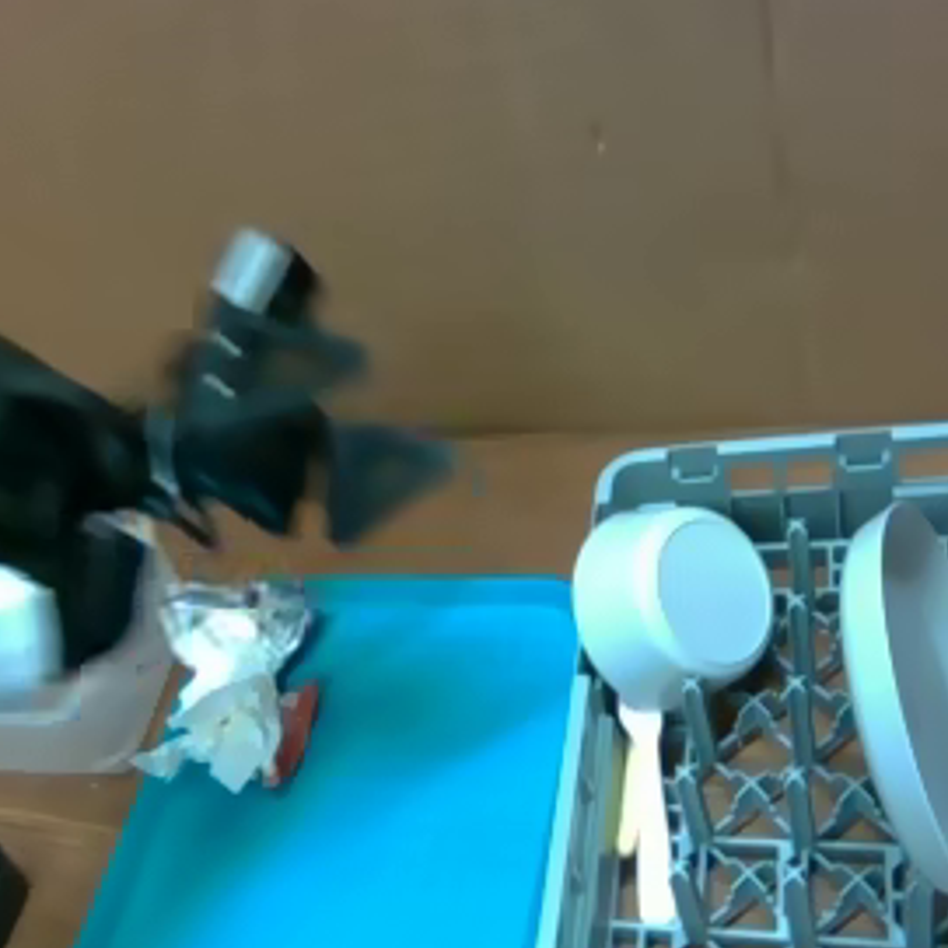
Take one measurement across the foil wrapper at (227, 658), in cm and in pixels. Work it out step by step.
Actual size ~ 13.3 cm
Opposite edges: (208, 767), (241, 584)
Size in the image = sqrt((241 - 208)**2 + (767 - 584)**2) = 186 px
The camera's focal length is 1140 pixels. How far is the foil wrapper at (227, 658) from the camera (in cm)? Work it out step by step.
Distance = focal length * actual size / size in the image = 1140 * 13.3 / 186 = 81.5 cm
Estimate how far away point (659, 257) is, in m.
0.723
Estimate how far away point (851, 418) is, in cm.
77.6
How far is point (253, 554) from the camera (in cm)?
92.5
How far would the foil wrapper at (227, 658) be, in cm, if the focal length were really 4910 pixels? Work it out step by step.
Distance = focal length * actual size / size in the image = 4910 * 13.3 / 186 = 351.1 cm
